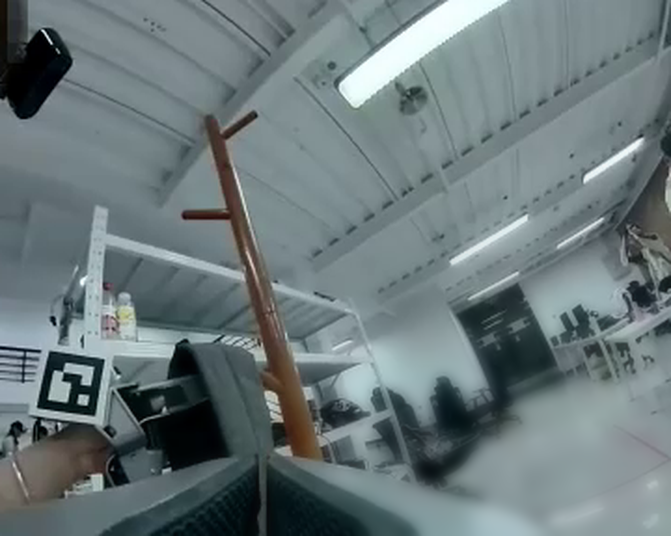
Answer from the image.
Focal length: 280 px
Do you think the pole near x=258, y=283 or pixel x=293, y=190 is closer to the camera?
The pole near x=258, y=283 is nearer the lens.
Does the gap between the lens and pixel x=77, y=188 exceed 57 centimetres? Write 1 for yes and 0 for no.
1
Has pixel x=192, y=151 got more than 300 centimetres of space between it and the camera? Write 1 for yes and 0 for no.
0
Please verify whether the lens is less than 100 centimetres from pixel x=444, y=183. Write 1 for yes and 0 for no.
0
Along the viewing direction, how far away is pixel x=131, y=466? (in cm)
It's about 15 centimetres away.
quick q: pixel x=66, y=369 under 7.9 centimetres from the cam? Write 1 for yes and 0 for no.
0
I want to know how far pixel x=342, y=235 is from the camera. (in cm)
Approximately 326 centimetres.
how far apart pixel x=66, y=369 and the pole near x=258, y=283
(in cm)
Best guess: 24 centimetres.
